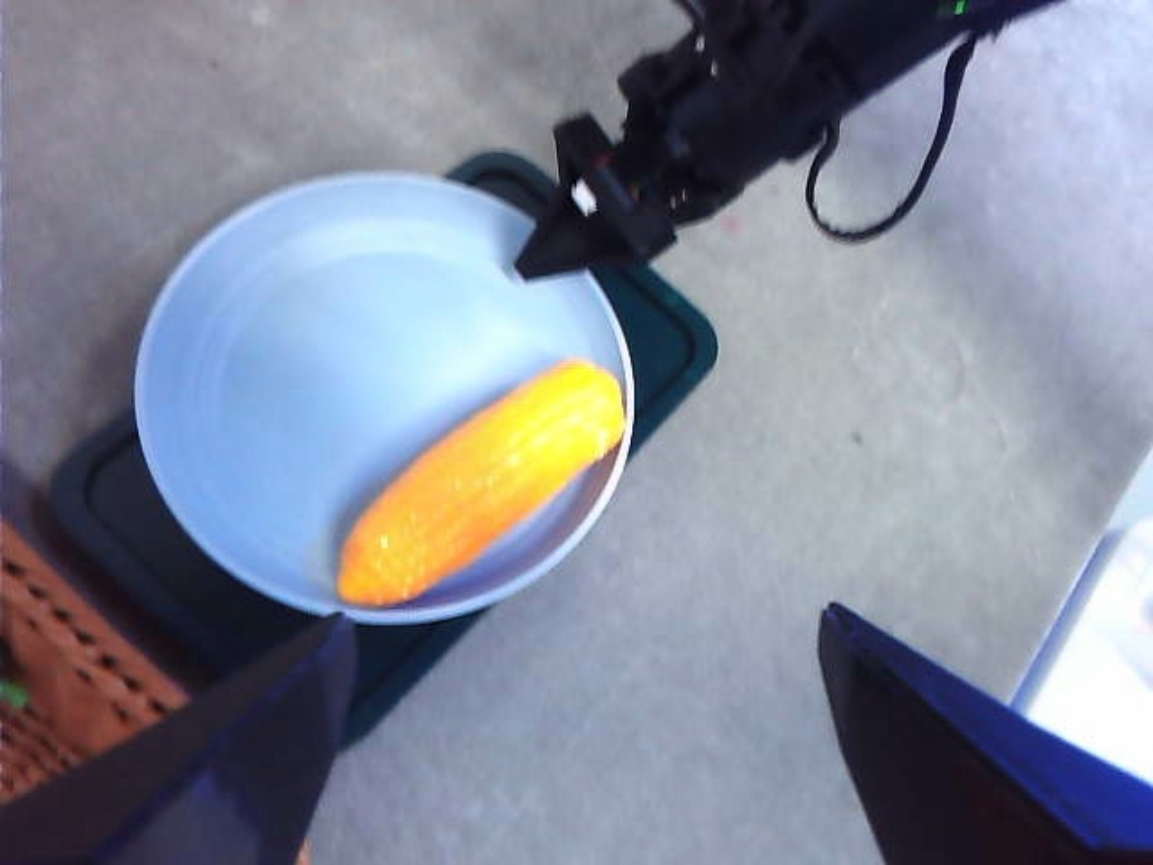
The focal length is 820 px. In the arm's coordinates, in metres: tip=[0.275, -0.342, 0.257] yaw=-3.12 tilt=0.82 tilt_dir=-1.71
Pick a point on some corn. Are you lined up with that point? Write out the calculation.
Corn: at (489, 476)
Spot straight below the gripper: (499, 754)
Offset right in the image ~ -0.012 m
Offset up in the image ~ 0.097 m
Image right, in the arm's axes = (cos(yaw), sin(yaw)) = (cos(-3.12), sin(-3.12)) = (-1.000, -0.022)
Image up, in the arm's axes = (-sin(yaw), cos(yaw)) = (0.022, -1.000)
Move = offset right * image right + offset up * image up = -0.012 * (-1.000, -0.022) + 0.097 * (0.022, -1.000) = (0.014, -0.097) m
Target = tip + move = (0.275, -0.342) + (0.014, -0.097) = (0.289, -0.439) m
Length of the move = sqrt(0.014**2 + (-0.097)**2) = 0.098 m
Lined up (within 0.02 m)? 0.098 >= 0.02, so no
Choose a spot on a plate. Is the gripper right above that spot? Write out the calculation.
Plate: at (308, 345)
Spot straight below the gripper: (499, 754)
Offset right in the image ~ -0.093 m
Offset up in the image ~ 0.170 m
Image right, in the arm's axes = (cos(yaw), sin(yaw)) = (cos(-3.12), sin(-3.12)) = (-1.000, -0.022)
Image up, in the arm's axes = (-sin(yaw), cos(yaw)) = (0.022, -1.000)
Move = offset right * image right + offset up * image up = -0.093 * (-1.000, -0.022) + 0.170 * (0.022, -1.000) = (0.097, -0.168) m
Target = tip + move = (0.275, -0.342) + (0.097, -0.168) = (0.372, -0.510) m
Length of the move = sqrt(0.097**2 + (-0.168)**2) = 0.194 m
Lined up (within 0.02 m)? 0.194 >= 0.02, so no
